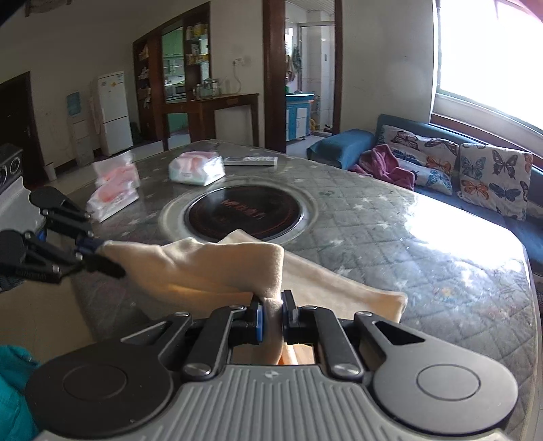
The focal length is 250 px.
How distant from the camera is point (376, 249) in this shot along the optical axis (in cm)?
38.7

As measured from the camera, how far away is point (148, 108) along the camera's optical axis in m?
3.78

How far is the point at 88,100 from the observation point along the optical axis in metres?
3.10

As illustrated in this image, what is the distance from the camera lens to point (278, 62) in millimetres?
2163

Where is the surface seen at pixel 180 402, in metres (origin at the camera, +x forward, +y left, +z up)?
(0.045, 0.020, -0.037)

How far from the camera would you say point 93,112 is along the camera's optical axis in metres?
3.17

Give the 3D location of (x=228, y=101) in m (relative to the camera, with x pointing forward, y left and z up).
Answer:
(2.176, 0.406, 1.293)

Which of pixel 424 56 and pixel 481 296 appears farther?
pixel 424 56

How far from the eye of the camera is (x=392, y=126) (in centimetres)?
164.0

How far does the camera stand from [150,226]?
18.07 inches

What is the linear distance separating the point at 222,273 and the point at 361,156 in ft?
5.28

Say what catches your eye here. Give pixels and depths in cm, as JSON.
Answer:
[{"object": "table", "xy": [424, 237], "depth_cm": 40.8}, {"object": "cream cloth", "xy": [210, 268], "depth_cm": 15.9}]

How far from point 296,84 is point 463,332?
4163mm

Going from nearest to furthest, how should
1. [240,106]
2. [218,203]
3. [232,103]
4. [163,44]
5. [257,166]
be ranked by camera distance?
[218,203], [257,166], [232,103], [240,106], [163,44]

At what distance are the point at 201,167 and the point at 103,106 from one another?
4.04m

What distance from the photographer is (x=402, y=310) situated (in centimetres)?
27.6

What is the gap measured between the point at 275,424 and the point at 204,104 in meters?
2.33

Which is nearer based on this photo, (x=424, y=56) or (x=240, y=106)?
(x=424, y=56)
